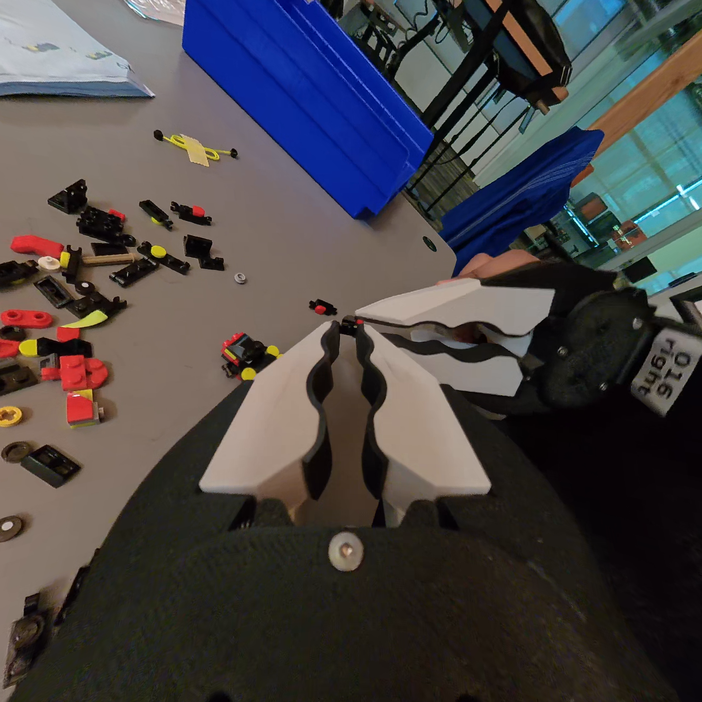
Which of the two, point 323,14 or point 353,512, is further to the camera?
point 323,14

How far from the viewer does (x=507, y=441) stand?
0.076 metres

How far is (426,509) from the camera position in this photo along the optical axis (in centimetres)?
5.9

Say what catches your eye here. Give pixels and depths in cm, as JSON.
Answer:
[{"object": "small yellow-studded model", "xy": [246, 355], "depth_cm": 16.9}, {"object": "open booklet", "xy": [57, 64], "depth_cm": 20.8}, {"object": "blue bin", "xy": [304, 95], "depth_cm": 31.5}, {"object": "grey table", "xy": [265, 235], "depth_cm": 26.7}]

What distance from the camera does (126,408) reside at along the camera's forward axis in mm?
143

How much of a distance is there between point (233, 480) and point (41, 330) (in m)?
0.144

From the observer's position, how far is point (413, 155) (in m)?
0.478

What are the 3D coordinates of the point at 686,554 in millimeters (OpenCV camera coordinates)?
(166, 101, 146)

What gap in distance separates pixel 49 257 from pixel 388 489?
0.196m

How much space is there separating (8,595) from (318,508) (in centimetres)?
12.3

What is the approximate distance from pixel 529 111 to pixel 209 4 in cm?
288.9

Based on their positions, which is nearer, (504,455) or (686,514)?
(504,455)

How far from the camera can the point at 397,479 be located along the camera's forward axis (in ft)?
0.225

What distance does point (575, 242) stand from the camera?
4843 millimetres

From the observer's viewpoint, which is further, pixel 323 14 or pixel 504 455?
pixel 323 14

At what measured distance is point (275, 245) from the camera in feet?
0.880

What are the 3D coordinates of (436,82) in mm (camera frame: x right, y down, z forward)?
(1255, -3949, 4331)

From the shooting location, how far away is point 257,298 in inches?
8.85
